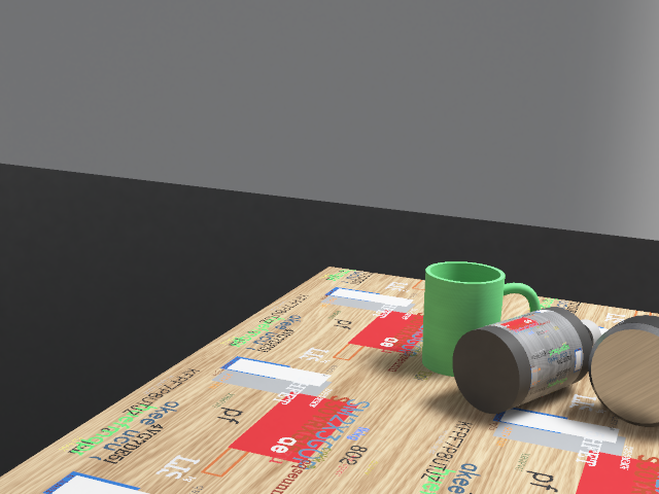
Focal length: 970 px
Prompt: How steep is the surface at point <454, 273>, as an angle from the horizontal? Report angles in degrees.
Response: 90

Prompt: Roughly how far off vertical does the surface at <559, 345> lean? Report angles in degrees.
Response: 33

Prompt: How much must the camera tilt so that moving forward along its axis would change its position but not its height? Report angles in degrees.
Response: 15

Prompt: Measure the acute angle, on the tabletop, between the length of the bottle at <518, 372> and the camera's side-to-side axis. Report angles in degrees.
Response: 42

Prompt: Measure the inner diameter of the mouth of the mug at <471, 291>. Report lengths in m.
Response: 0.06

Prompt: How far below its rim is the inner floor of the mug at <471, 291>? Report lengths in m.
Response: 0.09

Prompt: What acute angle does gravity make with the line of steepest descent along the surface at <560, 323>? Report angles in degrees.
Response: 62

